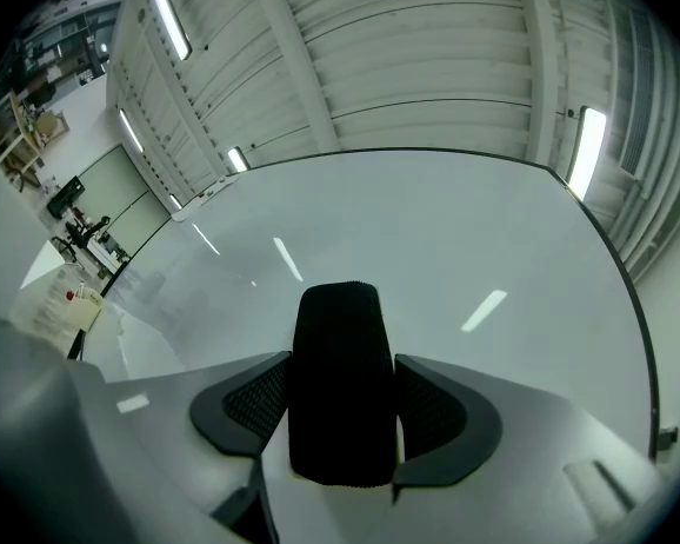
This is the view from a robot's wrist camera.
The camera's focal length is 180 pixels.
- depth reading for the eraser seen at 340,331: 10.6 centimeters
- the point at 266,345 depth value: 12.2 centimeters
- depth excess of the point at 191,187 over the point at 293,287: 299.9 centimeters
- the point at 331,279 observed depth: 14.8 centimeters
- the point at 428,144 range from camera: 110.1 centimeters
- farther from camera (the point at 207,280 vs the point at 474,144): the point at 474,144
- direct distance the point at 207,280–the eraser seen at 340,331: 18.8 centimeters
